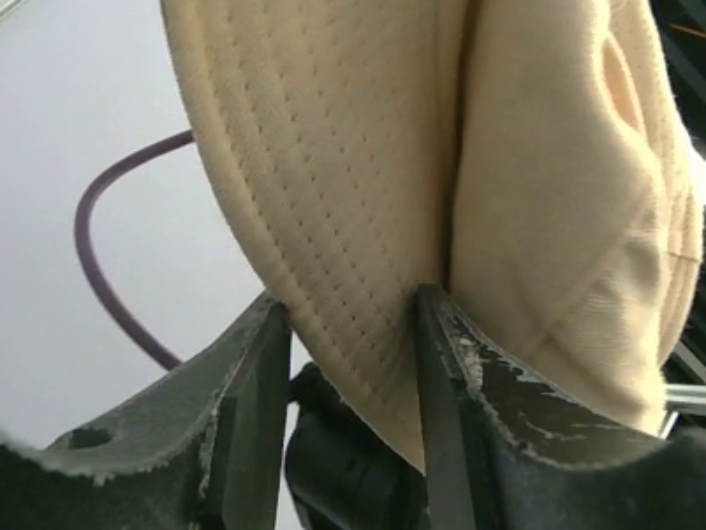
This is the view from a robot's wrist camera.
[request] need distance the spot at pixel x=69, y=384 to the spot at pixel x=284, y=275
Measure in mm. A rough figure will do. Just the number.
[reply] 701
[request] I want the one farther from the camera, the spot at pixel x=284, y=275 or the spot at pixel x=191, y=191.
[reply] spot at pixel x=191, y=191
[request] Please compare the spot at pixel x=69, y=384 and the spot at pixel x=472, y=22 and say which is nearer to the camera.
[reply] spot at pixel x=472, y=22
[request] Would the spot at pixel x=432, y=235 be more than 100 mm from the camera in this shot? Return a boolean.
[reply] True
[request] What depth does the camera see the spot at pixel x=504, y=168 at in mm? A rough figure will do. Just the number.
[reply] 141
